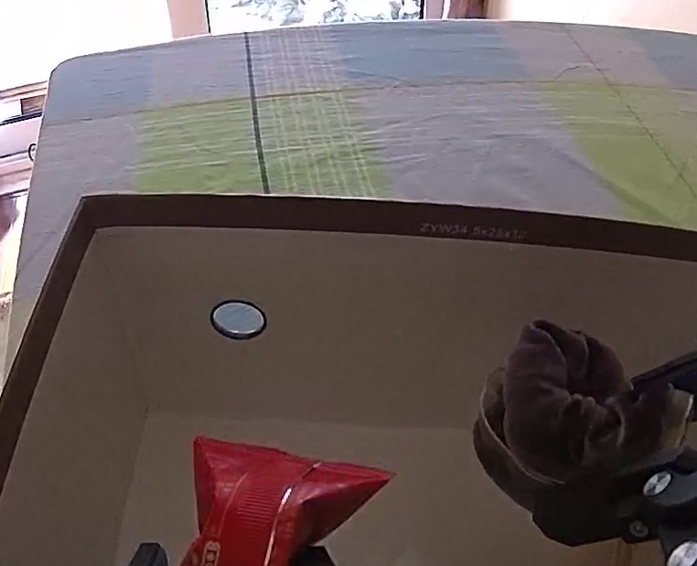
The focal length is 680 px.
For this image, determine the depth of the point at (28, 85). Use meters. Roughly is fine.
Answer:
Roughly 1.68 meters from the viewpoint.
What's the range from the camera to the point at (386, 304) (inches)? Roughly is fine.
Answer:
It's 9 inches away.
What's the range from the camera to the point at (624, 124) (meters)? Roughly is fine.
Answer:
About 0.48 meters from the camera.
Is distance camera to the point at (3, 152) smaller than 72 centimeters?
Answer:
No
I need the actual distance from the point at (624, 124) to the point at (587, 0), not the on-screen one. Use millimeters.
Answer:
The distance is about 728 millimeters.
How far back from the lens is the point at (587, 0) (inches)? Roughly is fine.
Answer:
Depth: 42 inches.
